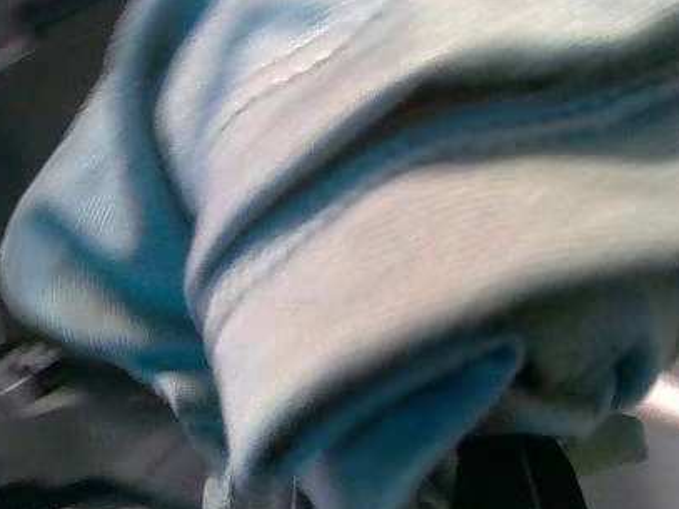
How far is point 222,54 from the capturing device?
70 millimetres

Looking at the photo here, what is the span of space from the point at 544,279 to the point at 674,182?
18 millimetres

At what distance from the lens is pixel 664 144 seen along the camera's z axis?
6.4 centimetres

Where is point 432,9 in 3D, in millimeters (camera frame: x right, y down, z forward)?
(8, -22, 60)

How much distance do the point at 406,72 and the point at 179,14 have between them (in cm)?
3.1

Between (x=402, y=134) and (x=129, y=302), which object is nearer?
(x=402, y=134)

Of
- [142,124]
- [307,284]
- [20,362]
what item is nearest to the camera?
[307,284]

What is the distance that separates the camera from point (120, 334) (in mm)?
87

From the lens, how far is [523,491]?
2.79 inches

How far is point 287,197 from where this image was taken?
0.06 meters

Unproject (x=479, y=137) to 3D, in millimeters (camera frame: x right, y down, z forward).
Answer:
(12, -10, 60)

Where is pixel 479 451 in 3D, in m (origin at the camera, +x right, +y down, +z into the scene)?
(0.015, 0.021, 0.074)

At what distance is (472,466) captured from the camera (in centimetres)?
7.3

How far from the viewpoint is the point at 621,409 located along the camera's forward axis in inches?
3.05

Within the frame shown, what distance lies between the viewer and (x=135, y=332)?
87 mm

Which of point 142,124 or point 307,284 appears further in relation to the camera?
point 142,124

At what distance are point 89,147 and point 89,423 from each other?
43.0cm

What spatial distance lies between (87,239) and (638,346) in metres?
0.06

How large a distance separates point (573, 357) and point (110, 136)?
5.6 cm

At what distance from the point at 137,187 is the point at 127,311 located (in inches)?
0.69

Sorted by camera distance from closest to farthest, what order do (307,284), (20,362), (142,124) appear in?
(307,284) < (142,124) < (20,362)

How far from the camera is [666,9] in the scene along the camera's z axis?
60 mm
